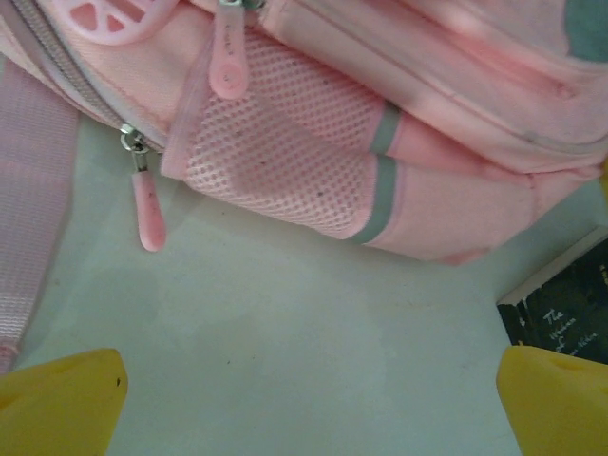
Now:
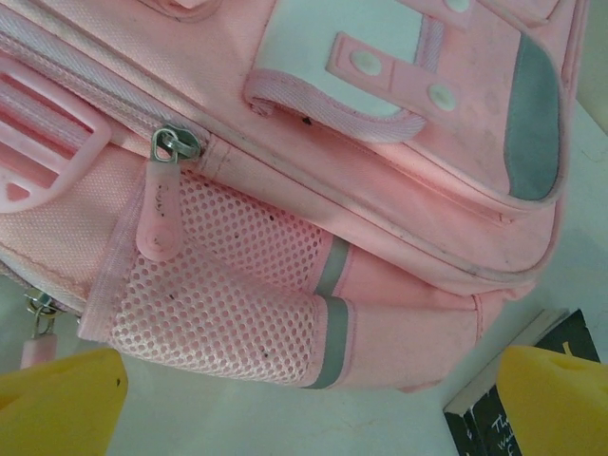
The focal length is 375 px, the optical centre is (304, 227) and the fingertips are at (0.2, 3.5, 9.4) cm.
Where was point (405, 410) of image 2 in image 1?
[461, 297]
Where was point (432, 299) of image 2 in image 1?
[488, 174]
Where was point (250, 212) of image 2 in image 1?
[306, 73]
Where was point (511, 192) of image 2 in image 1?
[570, 53]
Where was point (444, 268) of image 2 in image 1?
[497, 133]
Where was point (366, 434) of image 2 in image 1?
[425, 314]
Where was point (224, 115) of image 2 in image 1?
out of view
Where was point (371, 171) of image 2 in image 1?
[424, 37]
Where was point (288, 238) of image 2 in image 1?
[341, 103]
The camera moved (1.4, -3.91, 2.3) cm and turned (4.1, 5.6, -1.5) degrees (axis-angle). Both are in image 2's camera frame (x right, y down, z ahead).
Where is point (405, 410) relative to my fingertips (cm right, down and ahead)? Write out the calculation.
Same point in image 1: (461, 297)
Lens distortion: small
Corrected for the turn = (461, 297) rotated by (-4.1, -5.6, 1.5) degrees = (419, 326)
Disparity in y = 326 - 410 = -84 px
Pixels from centre = 326 - 227 = 99 px
Depth = (focal length × move down - pixels from centre × move ahead) / disparity = (375 × (-3.91) - 99 × 2.3) / (-84) = (-1466.25 - 227.7) / (-84) = -1693.95 / (-84) = 20.2 cm
Right of the camera = (x - centre x) × depth / focal length = (405 - 304) × 20.2 / 375 = 5.4 cm
Down from the camera = (y - centre y) × depth / focal length = (410 - 227) × 20.2 / 375 = 9.9 cm
Offset = (right, down, depth) - fingertips = (5.4, 9.9, 20.2) - (0.2, 3.5, 9.4) = (5.2, 6.4, 10.8) cm
Would the fingertips close on that exact spot? no
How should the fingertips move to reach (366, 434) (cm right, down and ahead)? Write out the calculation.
Same point in image 1: (425, 314)
Lens distortion: small
Corrected for the turn = (425, 314) rotated by (-4.1, -5.6, 1.5) degrees = (385, 343)
Disparity in y = 343 - 434 = -91 px
Pixels from centre = 343 - 227 = 116 px
Depth = (focal length × move down - pixels from centre × move ahead) / disparity = (375 × (-3.91) - 116 × 2.3) / (-91) = (-1466.25 - 266.8) / (-91) = -1733.05 / (-91) = 19.0 cm
Right of the camera ≈ 3.2 cm
Down from the camera ≈ 10.6 cm
Offset = (right, down, depth) - fingertips = (3.2, 10.6, 19.0) - (0.2, 3.5, 9.4) = (3.0, 7.1, 9.6) cm
Would the fingertips close on that exact spot? no
